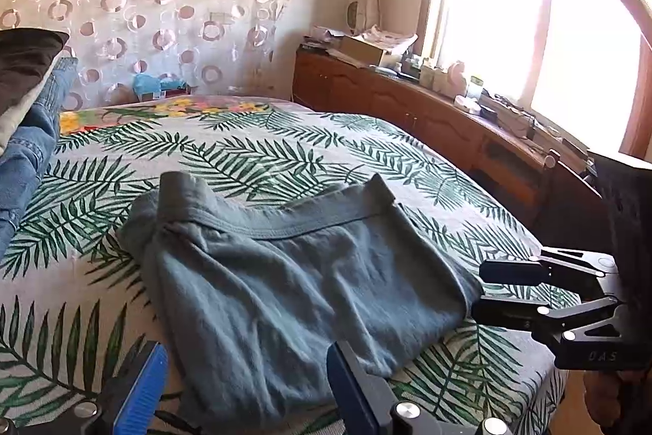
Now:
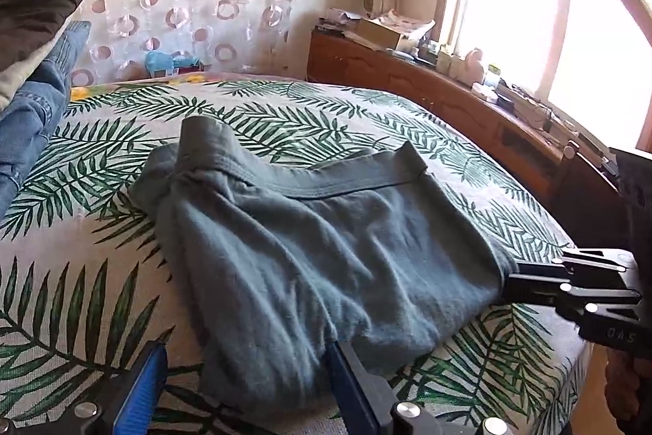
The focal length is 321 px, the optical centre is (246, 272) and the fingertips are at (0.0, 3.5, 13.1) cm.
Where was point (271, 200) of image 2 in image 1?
[241, 246]
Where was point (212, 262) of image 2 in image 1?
[185, 310]
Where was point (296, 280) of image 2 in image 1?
[258, 321]
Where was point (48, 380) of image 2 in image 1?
[52, 407]
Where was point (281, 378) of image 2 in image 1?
[242, 405]
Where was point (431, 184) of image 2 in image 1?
[398, 216]
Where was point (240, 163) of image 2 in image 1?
[213, 213]
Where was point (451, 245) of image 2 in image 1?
[415, 276]
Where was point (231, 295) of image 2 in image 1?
[199, 339]
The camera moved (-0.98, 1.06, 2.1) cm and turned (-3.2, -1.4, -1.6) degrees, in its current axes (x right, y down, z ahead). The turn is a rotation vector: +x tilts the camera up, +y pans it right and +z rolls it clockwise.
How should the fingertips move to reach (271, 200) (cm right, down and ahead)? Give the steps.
In image 1: (241, 246)
Lens distortion: small
Without the rotation = (241, 246) rotated by (3.2, 1.4, 1.6) degrees = (250, 228)
Shift in y = 228 - 200 = 28 px
Pixels from centre = 228 - 272 = -44 px
Depth = (focal length · move down - pixels from centre · move ahead) / shift = (321 · 1.06 - (-44) · 2.1) / 28 = (340.26 - (-92.4)) / 28 = 432.66 / 28 = 15.5 cm
Right of the camera = (x - centre x) · depth / focal length = (271 - 246) · 15.5 / 321 = 1.2 cm
Down from the camera = (y - centre y) · depth / focal length = (200 - 272) · 15.5 / 321 = -3.5 cm
From the fingertips = (right, down, depth) - fingertips = (1.2, -3.5, 15.5) - (0.0, 3.5, 13.1) = (1.2, -7.0, 2.4) cm
Would the fingertips close on that exact spot? no
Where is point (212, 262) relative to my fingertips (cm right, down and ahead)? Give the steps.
In image 1: (185, 310)
Lens distortion: small
Without the rotation = (185, 310) rotated by (3.2, 1.4, 1.6) degrees = (193, 290)
Shift in y = 290 - 262 = 28 px
Pixels from centre = 290 - 272 = 18 px
Depth = (focal length · move down - pixels from centre · move ahead) / shift = (321 · 1.06 - 18 · 2.1) / 28 = (340.26 - 37.8) / 28 = 302.46 / 28 = 10.8 cm
Right of the camera = (x - centre x) · depth / focal length = (212 - 246) · 10.8 / 321 = -1.1 cm
Down from the camera = (y - centre y) · depth / focal length = (262 - 272) · 10.8 / 321 = -0.3 cm
From the fingertips = (right, down, depth) - fingertips = (-1.1, -0.3, 10.8) - (0.0, 3.5, 13.1) = (-1.1, -3.8, -2.3) cm
Would the fingertips close on that exact spot? no
